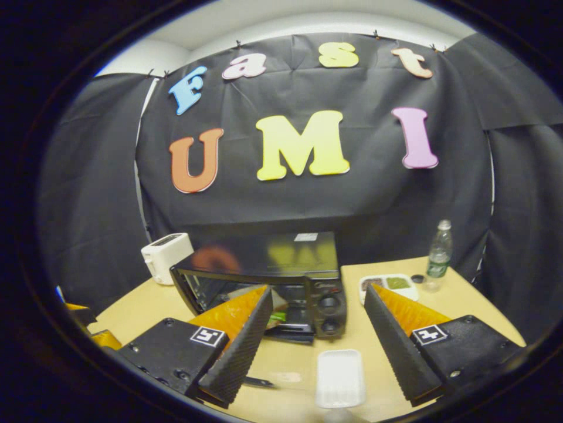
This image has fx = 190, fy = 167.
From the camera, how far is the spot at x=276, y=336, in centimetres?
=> 31.1 centimetres
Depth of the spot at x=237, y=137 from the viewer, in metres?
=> 0.715 metres
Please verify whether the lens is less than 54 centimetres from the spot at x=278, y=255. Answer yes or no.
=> yes
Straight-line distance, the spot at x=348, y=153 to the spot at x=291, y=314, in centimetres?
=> 60.3 centimetres
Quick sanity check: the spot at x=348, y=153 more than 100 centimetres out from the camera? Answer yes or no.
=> no
